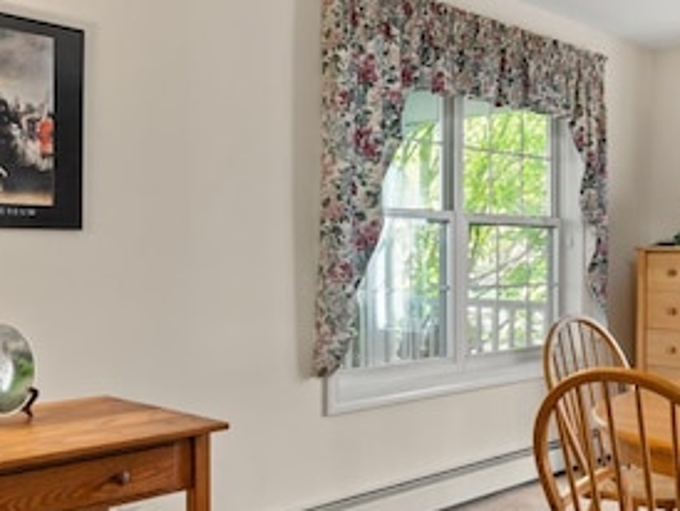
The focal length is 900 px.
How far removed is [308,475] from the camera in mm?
3356

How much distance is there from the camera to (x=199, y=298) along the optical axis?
10.0 ft

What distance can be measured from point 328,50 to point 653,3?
5.95 feet

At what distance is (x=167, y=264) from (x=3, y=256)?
52 centimetres

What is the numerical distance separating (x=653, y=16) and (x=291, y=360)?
263 cm

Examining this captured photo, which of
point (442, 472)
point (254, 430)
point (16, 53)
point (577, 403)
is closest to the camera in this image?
point (577, 403)

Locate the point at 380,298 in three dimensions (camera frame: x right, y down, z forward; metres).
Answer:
(0.18, 0.19, 3.78)

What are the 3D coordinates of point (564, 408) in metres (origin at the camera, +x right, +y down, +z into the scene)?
(0.54, 0.37, 2.09)

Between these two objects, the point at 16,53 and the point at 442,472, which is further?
the point at 442,472

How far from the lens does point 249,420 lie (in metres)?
3.18

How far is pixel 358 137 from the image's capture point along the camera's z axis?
3.44 metres

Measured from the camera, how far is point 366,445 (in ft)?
11.7

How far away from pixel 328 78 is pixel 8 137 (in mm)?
1195

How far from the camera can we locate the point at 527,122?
4.46 meters

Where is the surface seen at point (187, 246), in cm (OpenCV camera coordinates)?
(-49, -2, 302)

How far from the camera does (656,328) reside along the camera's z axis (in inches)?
177

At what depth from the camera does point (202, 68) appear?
3.08 meters

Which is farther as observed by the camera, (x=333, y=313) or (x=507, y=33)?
(x=507, y=33)

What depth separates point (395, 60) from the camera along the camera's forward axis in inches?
141

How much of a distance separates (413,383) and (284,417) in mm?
775

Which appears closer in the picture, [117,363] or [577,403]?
[577,403]

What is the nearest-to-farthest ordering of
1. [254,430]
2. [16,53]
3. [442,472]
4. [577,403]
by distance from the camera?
[577,403]
[16,53]
[254,430]
[442,472]

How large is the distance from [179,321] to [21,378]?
84 cm
